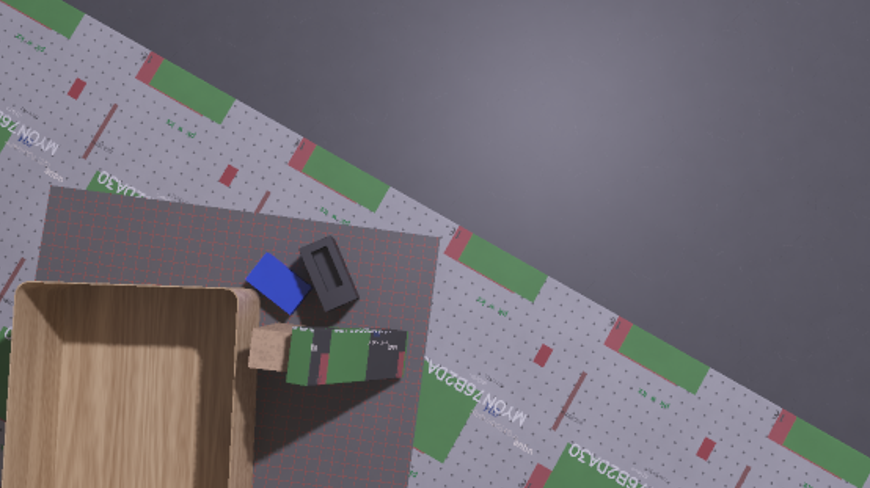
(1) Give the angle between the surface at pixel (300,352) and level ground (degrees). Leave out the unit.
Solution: 25
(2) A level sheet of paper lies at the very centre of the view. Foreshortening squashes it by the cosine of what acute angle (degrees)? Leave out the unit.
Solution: 4
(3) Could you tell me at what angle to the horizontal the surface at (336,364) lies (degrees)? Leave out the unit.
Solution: 65
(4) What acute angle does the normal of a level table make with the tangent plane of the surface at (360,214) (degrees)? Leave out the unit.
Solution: 90
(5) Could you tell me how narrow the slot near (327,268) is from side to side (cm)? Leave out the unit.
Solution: 2
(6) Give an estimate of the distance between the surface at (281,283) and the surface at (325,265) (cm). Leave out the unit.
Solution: 6
